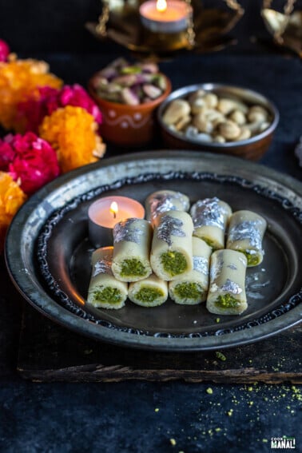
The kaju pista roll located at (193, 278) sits 580 mm from the camera.
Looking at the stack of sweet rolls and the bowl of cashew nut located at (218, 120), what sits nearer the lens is the stack of sweet rolls.
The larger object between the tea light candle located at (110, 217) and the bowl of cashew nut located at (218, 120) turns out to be the bowl of cashew nut.
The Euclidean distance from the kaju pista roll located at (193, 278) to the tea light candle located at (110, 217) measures 82 mm.
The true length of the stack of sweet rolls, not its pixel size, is 109 mm.
